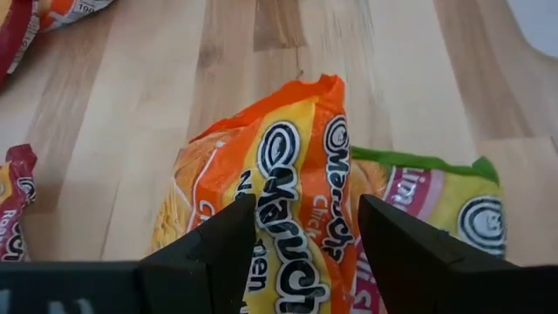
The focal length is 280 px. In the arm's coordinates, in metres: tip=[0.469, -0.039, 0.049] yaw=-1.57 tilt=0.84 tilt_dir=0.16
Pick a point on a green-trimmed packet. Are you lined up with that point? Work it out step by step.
Green-trimmed packet: at (436, 205)
Going straight down, the gripper lands at: (310, 206)
Offset right in the picture ≈ 0.053 m
Offset up in the picture ≈ 0.004 m
Picture right, in the arm's axes = (cos(yaw), sin(yaw)) = (cos(-1.57), sin(-1.57)) = (0.001, -1.000)
Picture up, in the arm's axes = (-sin(yaw), cos(yaw)) = (1.000, 0.001)
Move = offset right × picture right + offset up × picture up = 0.053 × (0.001, -1.000) + 0.004 × (1.000, 0.001) = (0.004, -0.053) m
Goal = tip + move = (0.469, -0.039) + (0.004, -0.053) = (0.473, -0.092) m
Length of the move = √(0.004² + (-0.053)²) = 0.053 m
Lined up (within 0.02 m)? 0.053 ≥ 0.02, so no
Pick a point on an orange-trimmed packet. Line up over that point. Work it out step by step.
Orange-trimmed packet: at (271, 209)
Going straight down, the gripper lands at: (310, 206)
Offset right in the picture ≈ -0.014 m
Offset up in the picture ≈ -0.003 m
Picture right, in the arm's axes = (cos(yaw), sin(yaw)) = (cos(-1.57), sin(-1.57)) = (0.001, -1.000)
Picture up, in the arm's axes = (-sin(yaw), cos(yaw)) = (1.000, 0.001)
Move = offset right × picture right + offset up × picture up = -0.014 × (0.001, -1.000) + (-0.003) × (1.000, 0.001) = (-0.003, 0.014) m
Goal = tip + move = (0.469, -0.039) + (-0.003, 0.014) = (0.466, -0.025) m
Length of the move = √((-0.003)² + 0.014²) = 0.014 m
Lined up before the move (within 0.02 m)? 0.014 < 0.02, so yes
